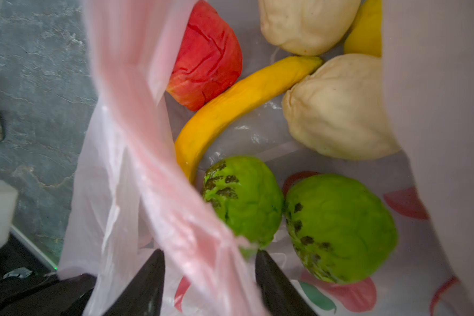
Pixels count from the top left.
Operator: Which is the shorter reach from the fingertips, the red fruit or the green fruits?
Robot: green fruits
Operator: Is the banana positioned to the left or right of the gripper in this frame?
Robot: right
Operator: Teleop question: on the wrist feed, do I drive up or down to aim at the banana?
Robot: up
